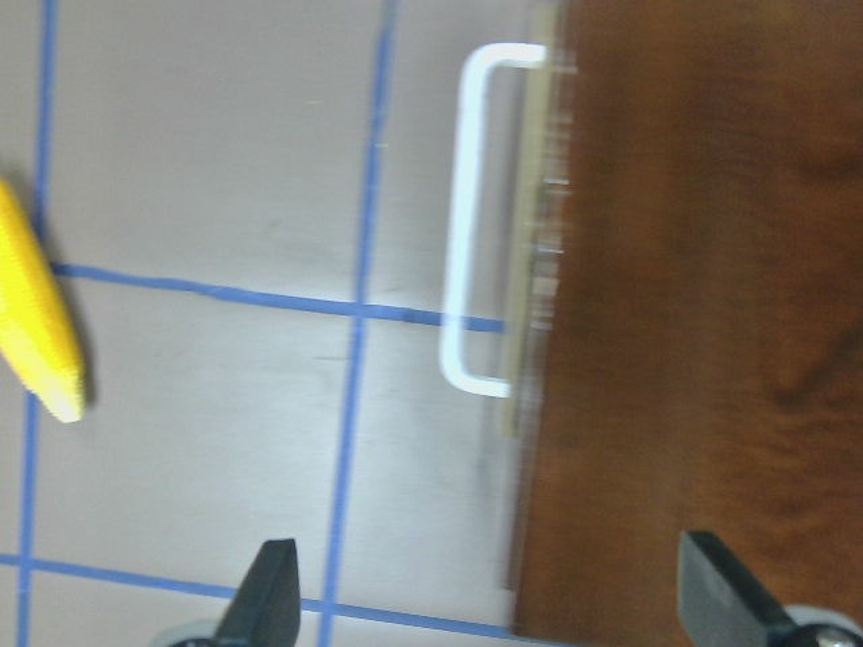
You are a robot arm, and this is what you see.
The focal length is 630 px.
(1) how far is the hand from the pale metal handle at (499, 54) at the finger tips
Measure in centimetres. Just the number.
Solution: 37.8
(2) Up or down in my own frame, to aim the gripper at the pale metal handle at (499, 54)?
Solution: up
